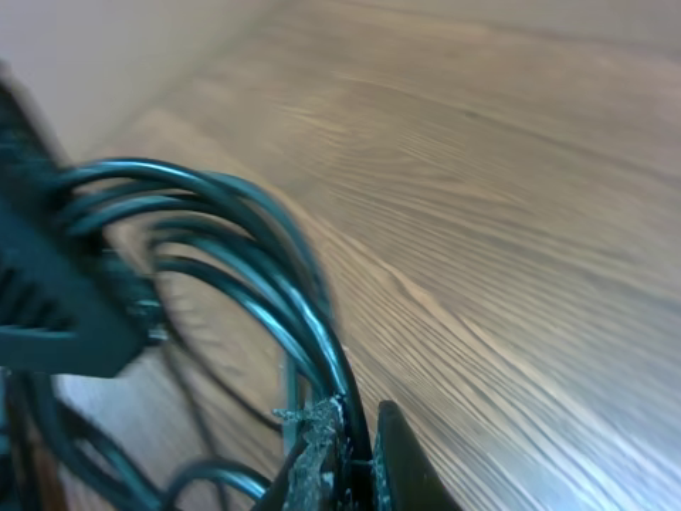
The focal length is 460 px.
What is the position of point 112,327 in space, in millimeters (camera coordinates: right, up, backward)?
(-51, -16, -107)

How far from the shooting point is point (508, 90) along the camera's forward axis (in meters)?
0.526

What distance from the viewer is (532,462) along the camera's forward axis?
29.1 cm

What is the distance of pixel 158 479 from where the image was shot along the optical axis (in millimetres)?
393

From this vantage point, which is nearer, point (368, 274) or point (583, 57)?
point (368, 274)

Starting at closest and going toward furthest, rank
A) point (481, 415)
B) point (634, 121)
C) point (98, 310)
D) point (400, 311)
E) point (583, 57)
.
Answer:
1. point (98, 310)
2. point (481, 415)
3. point (400, 311)
4. point (634, 121)
5. point (583, 57)

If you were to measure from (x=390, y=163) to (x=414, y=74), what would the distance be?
0.177m

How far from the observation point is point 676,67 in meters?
0.446

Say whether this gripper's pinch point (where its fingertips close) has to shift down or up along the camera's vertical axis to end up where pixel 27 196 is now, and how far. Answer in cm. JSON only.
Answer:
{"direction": "up", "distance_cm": 4.7}

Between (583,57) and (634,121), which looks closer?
(634,121)

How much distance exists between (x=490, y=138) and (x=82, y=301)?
0.462 meters

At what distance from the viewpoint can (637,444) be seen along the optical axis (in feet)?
0.894

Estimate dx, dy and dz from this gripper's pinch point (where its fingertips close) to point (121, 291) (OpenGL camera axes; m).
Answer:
(-0.057, 0.026, -0.015)

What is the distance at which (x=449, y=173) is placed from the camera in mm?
479

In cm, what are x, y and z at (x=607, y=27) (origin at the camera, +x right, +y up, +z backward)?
(30.5, 25.9, -50.0)

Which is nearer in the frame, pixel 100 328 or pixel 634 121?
pixel 100 328

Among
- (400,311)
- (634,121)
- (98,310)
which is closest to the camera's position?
(98,310)

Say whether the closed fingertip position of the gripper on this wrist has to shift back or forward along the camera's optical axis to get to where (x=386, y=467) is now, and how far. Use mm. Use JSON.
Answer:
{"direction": "back", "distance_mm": 29}

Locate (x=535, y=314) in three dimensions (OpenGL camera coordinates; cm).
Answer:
(15.2, -4.6, -34.9)

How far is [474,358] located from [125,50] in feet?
2.653

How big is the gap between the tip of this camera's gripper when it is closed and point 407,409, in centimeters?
26.7

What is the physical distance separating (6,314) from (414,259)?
35.3 centimetres

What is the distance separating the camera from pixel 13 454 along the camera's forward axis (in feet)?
1.417

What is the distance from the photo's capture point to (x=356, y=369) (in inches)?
15.10

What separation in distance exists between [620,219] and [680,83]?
7.38 inches

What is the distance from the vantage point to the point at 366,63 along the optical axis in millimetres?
687

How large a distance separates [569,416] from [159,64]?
0.883m
